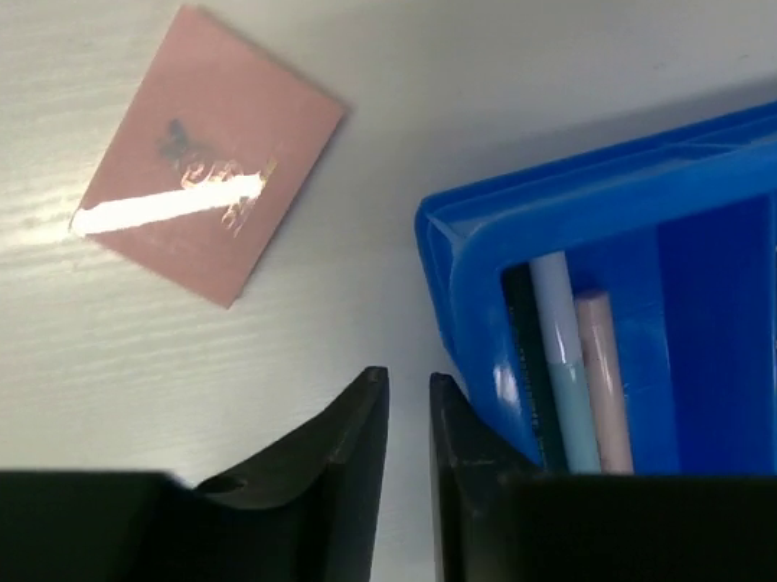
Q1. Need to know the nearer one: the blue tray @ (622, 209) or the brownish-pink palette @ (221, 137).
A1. That's the blue tray.

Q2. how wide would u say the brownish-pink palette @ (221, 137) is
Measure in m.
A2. Maybe 0.053 m.

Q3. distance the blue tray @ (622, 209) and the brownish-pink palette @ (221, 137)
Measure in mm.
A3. It's about 119 mm.

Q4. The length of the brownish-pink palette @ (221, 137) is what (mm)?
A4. It measures roughly 75 mm.

